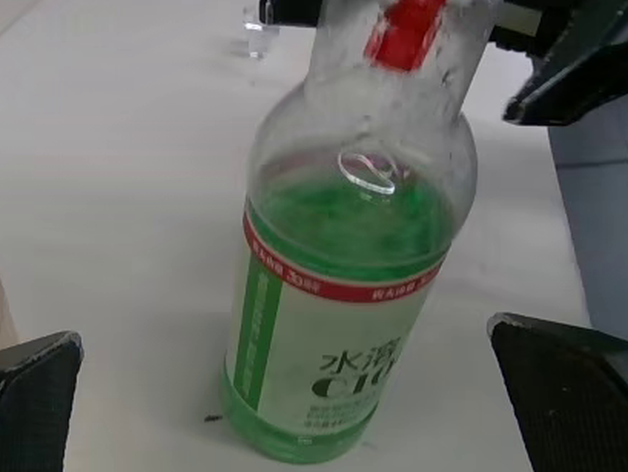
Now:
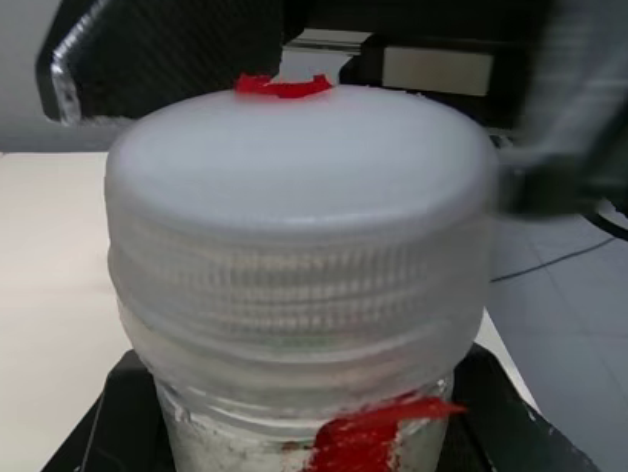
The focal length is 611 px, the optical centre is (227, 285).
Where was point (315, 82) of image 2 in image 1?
out of view
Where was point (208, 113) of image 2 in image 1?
out of view
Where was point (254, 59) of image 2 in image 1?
out of view
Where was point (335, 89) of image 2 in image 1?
out of view
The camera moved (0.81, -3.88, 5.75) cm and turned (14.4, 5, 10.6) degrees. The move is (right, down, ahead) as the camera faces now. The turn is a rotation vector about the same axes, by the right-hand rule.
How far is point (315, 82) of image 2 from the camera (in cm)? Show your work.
Match in image 1: out of view, so can't triangulate
Depth ≈ 6.6 cm
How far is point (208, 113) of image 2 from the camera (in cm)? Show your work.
Match in image 1: out of view, so can't triangulate
Depth ≈ 6.2 cm
